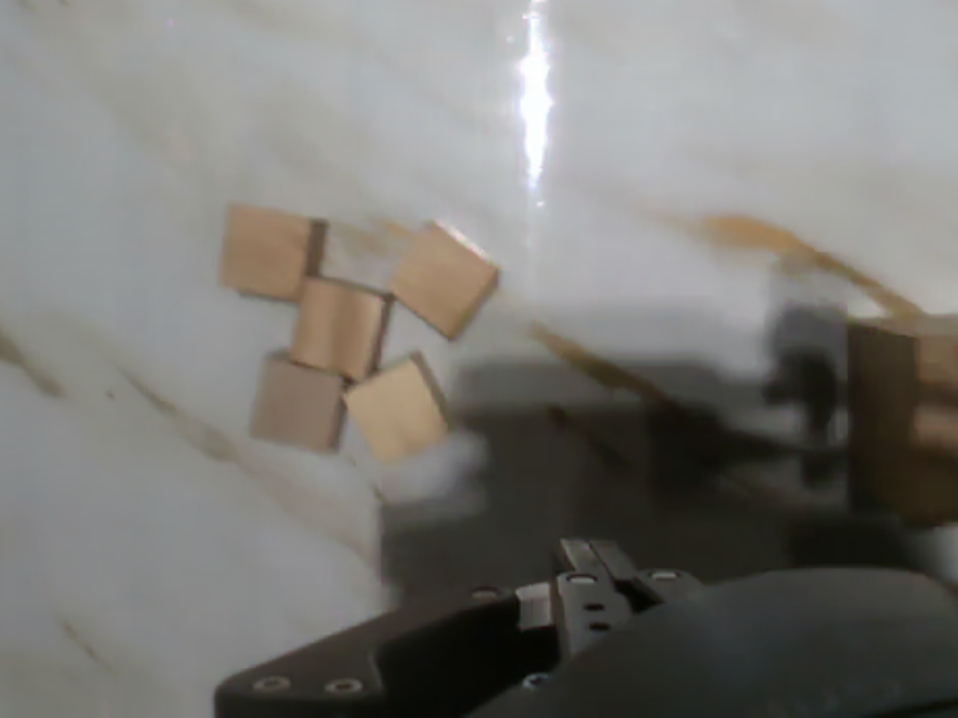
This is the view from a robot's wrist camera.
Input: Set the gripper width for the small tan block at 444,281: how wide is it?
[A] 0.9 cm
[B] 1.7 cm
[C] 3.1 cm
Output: C
